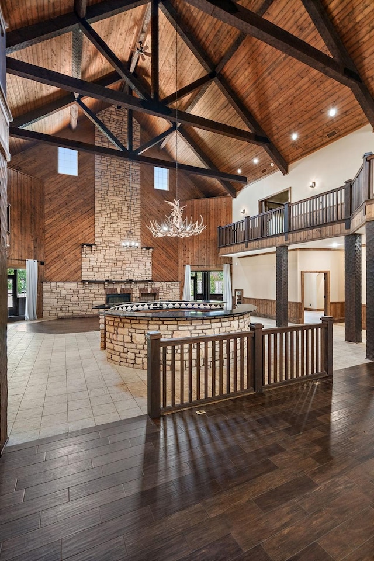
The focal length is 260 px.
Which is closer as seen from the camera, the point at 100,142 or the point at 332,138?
the point at 332,138

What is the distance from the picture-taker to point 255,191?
10758mm

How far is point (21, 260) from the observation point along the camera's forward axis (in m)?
9.04

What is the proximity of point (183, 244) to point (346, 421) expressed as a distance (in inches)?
413

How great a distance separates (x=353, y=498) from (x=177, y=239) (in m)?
11.4

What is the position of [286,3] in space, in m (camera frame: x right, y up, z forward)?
(2.18, 6.04, 5.65)

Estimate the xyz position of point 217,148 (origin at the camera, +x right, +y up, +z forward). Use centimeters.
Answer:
(123, 540, 1060)

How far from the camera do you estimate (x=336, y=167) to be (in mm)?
7441

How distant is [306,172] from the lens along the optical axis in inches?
332

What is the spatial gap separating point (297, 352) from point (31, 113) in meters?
9.87

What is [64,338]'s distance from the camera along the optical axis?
6.61 m

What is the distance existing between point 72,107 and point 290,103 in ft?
24.1

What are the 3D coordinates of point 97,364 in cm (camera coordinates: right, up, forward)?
(-158, -149, 456)

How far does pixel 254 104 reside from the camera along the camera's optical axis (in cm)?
811

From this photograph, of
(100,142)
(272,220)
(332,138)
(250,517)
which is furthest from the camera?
(100,142)

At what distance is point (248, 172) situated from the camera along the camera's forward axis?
35.4ft

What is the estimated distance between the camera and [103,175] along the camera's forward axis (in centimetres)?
1102

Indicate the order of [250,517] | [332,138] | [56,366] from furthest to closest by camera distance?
[332,138] → [56,366] → [250,517]

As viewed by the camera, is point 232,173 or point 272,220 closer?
point 272,220

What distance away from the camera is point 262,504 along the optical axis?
1647mm

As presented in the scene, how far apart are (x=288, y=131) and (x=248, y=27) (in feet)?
14.1

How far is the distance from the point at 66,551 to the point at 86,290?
33.1 ft

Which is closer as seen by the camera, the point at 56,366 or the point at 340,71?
the point at 56,366
